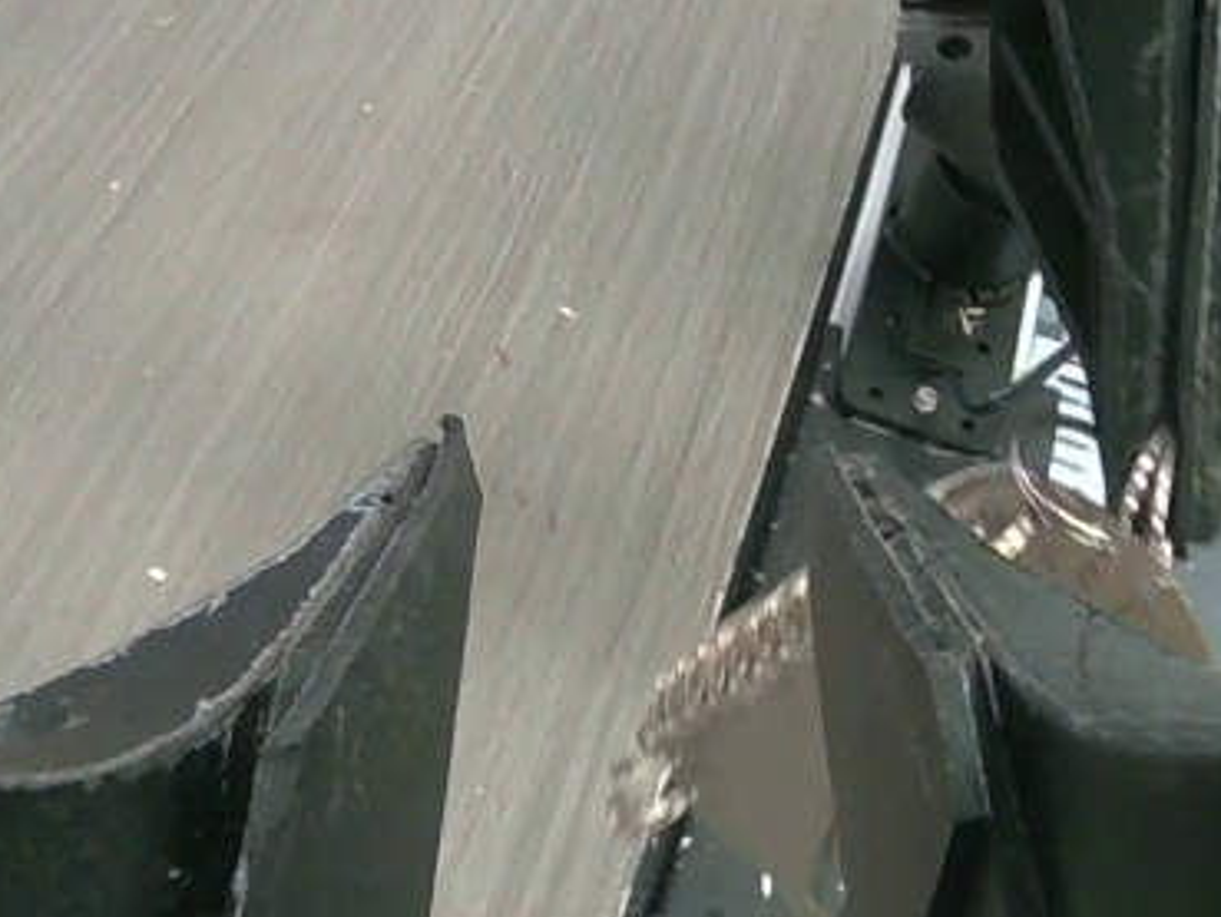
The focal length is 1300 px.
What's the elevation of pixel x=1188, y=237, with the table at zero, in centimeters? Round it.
33 centimetres.

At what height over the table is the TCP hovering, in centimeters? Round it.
31 centimetres.

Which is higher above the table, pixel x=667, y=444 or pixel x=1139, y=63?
Pixel x=1139, y=63.

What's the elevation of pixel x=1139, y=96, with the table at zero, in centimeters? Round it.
34 centimetres.

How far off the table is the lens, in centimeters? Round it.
45 centimetres.

